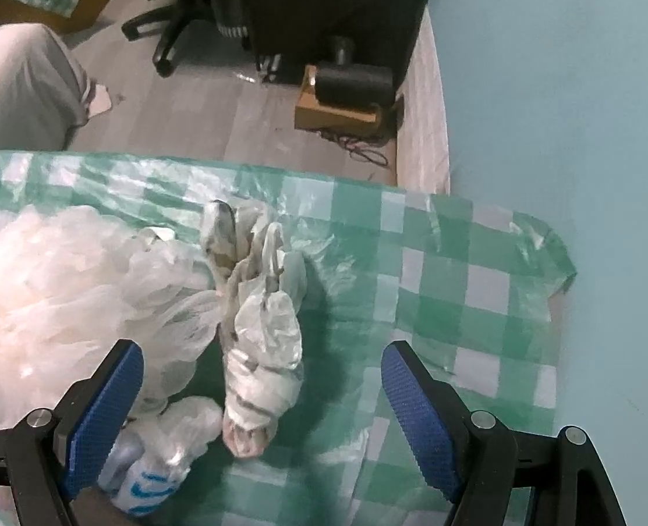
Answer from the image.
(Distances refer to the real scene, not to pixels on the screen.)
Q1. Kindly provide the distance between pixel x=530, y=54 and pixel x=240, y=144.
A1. About 898 mm.

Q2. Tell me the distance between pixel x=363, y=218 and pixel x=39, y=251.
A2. About 202 mm.

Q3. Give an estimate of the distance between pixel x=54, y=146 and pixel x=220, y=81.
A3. It's about 636 mm.

